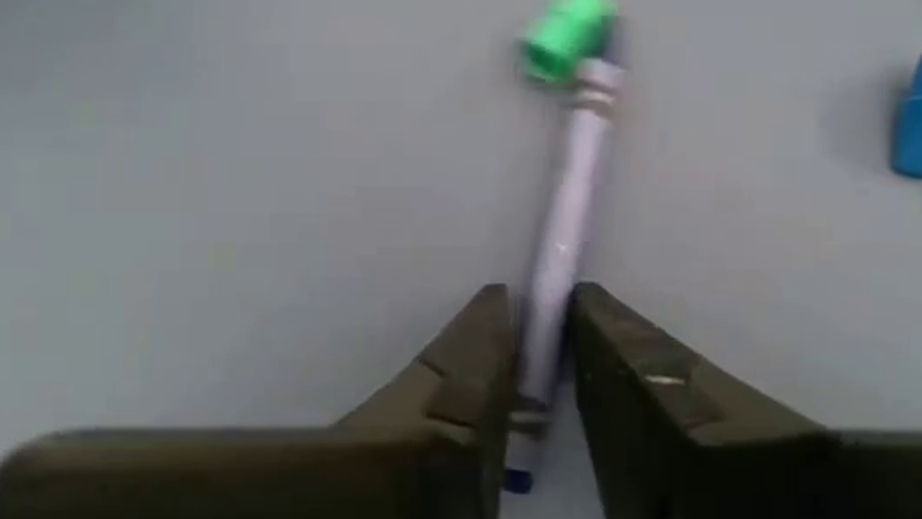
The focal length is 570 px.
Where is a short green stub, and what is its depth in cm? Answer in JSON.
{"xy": [563, 30], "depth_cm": 10.3}
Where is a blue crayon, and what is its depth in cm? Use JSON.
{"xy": [563, 203], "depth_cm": 10.2}
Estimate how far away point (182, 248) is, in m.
0.103
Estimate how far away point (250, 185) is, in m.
0.105
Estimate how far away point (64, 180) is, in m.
0.105
